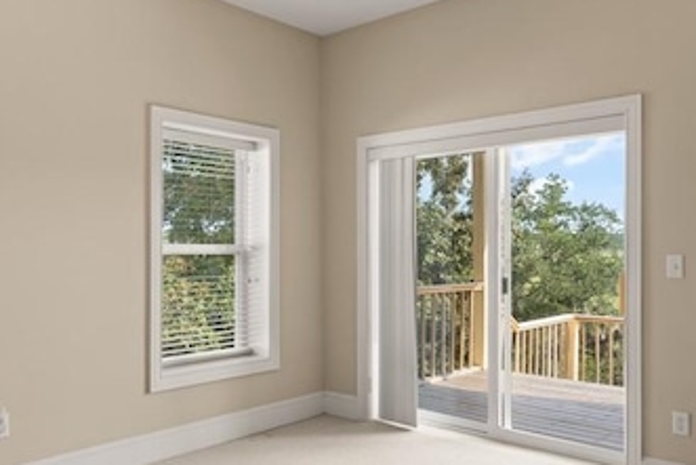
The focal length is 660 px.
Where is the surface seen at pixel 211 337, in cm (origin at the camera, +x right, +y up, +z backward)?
(-90, -69, -428)

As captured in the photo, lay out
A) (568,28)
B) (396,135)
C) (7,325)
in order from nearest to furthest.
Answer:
(7,325), (568,28), (396,135)

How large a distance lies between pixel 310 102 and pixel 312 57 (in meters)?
0.33

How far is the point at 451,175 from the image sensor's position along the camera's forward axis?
14.9 ft

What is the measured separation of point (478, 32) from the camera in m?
4.10

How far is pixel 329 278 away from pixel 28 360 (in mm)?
2218

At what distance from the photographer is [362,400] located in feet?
15.3

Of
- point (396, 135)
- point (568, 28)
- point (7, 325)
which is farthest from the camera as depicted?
point (396, 135)

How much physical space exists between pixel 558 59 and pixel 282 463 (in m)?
2.76

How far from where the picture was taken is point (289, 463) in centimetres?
372

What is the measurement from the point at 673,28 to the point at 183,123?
2.71m

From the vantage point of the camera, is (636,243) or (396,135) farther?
(396,135)

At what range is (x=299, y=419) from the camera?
4651 mm

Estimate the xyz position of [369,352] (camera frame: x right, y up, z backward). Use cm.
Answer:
(15, -85, -465)

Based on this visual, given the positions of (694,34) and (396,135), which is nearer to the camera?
(694,34)

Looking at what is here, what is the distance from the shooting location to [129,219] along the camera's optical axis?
12.1ft

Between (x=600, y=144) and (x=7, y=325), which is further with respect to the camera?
(x=600, y=144)

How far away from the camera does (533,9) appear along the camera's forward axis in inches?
152

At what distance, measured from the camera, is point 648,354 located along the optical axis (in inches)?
133

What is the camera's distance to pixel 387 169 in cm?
466

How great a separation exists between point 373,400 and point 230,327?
116 centimetres

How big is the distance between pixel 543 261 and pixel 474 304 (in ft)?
2.04

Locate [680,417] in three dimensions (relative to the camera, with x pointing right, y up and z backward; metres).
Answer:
(1.65, -0.92, -3.29)
